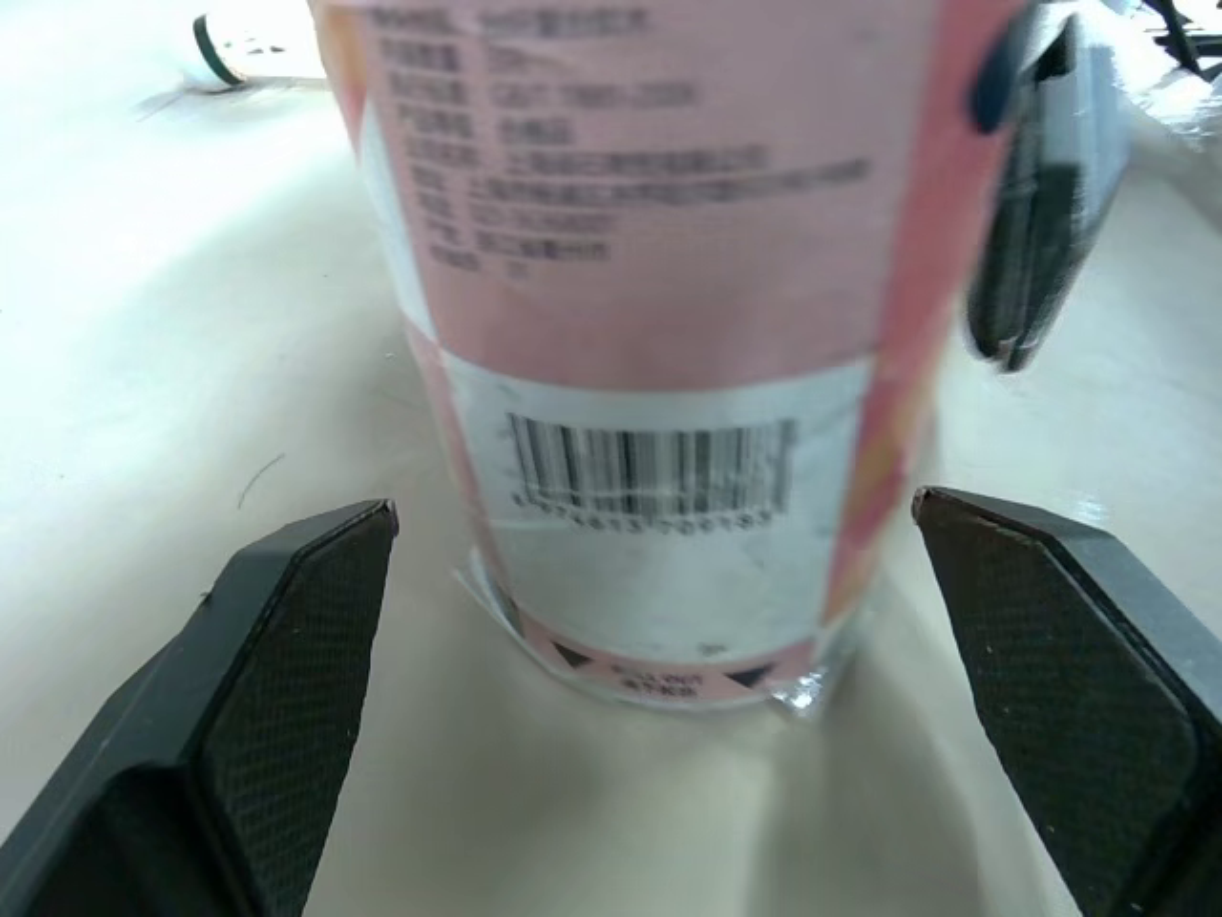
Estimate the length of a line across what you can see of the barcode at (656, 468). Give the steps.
True size ~ 2.4 cm
Opposite edges: (519, 465), (790, 471)
Size in the image = sqrt((790 - 519)**2 + (471 - 465)**2) = 271 px
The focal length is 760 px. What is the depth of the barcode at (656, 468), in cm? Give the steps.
Depth = focal length * true size / size in the image = 760 * 2.4 / 271 = 6.7 cm
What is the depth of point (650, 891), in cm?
8.1
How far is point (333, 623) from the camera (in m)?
0.079
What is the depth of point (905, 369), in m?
0.063
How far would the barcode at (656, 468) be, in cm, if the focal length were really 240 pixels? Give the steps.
Depth = focal length * true size / size in the image = 240 * 2.4 / 271 = 2.1 cm
